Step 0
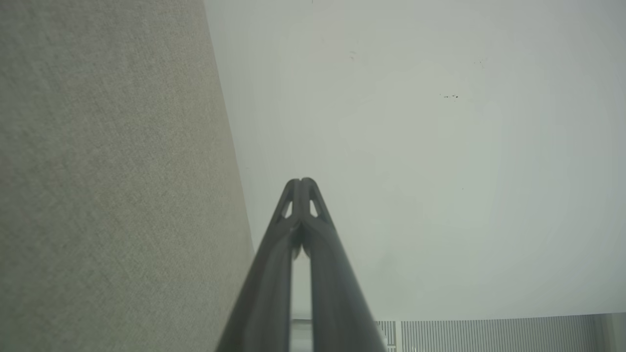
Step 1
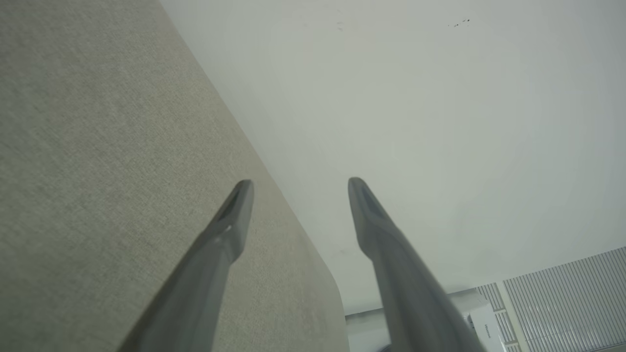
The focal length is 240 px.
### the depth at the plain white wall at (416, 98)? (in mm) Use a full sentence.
Relative to the camera, the plain white wall at (416, 98) sits at a depth of 620 millimetres.

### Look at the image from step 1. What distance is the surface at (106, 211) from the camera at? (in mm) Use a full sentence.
The surface at (106, 211) lies at roughly 162 millimetres from the camera.

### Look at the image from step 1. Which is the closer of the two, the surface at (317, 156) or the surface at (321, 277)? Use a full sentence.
When the surface at (317, 156) and the surface at (321, 277) are compared by distance to the camera, the closer is the surface at (321, 277).

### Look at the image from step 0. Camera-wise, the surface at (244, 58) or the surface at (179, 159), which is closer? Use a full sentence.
Checking the surface at (244, 58) against the surface at (179, 159), the one with less depth is the surface at (179, 159).

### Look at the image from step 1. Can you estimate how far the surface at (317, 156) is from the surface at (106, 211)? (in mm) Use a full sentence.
The estimated distance from the surface at (317, 156) to the surface at (106, 211) is 565 millimetres.

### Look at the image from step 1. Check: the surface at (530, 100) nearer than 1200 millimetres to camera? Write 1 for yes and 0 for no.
1

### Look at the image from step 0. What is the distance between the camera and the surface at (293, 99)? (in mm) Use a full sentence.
The surface at (293, 99) lies at roughly 595 millimetres from the camera.

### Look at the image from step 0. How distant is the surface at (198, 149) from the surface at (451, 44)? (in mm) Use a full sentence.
The real-world distance between the surface at (451, 44) and the surface at (198, 149) is approximately 574 millimetres.

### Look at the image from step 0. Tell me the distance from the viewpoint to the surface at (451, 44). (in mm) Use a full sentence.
From where the picture was taken, the surface at (451, 44) is about 526 millimetres away.

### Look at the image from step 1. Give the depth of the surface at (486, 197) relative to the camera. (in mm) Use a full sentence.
The surface at (486, 197) is at a depth of 824 millimetres.

